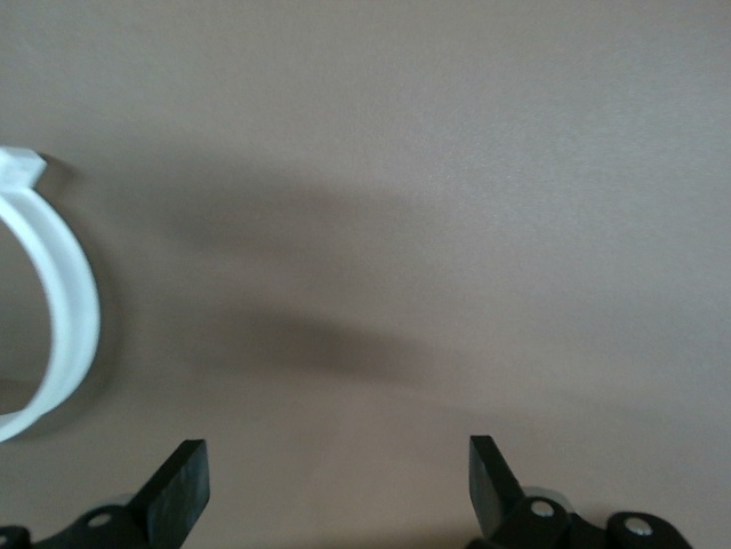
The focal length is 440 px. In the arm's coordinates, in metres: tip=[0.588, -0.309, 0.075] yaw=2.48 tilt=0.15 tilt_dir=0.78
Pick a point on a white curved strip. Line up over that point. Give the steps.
White curved strip: pixel (51, 246)
Going straight down, the gripper lands at: (353, 355)
Offset right in the image: about -0.146 m
Offset up in the image: about 0.067 m
Image right, in the arm's axes = (cos(yaw), sin(yaw)) = (cos(2.48), sin(2.48)) = (-0.789, 0.614)
Image up, in the arm's axes = (-sin(yaw), cos(yaw)) = (-0.614, -0.789)
Move = offset right * image right + offset up * image up = -0.146 * (-0.789, 0.614) + 0.067 * (-0.614, -0.789) = (0.074, -0.143) m
New position = tip + move = (0.588, -0.309) + (0.074, -0.143) = (0.662, -0.452) m
Distance to move = sqrt(0.074^2 + (-0.143)^2) = 0.161 m
Lined up before the move (within 0.02 m)? 0.161 >= 0.02, so no
